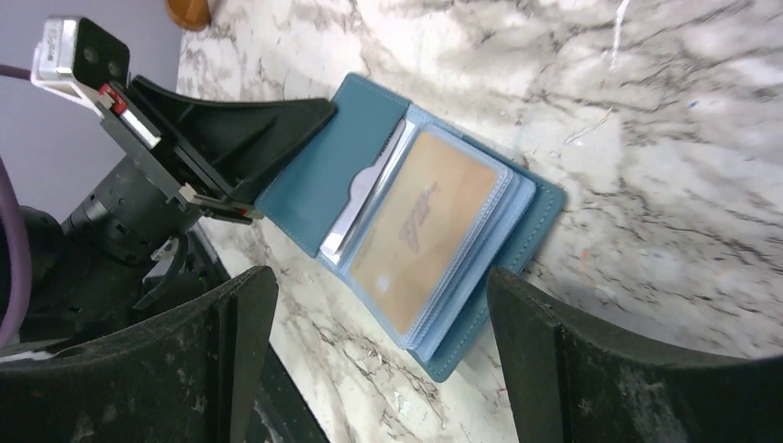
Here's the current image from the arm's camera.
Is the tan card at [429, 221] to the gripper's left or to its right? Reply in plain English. In this image, the tan card at [429, 221] sits on the gripper's right.
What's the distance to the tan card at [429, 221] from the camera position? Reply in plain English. The tan card at [429, 221] has a depth from the camera of 19 cm.
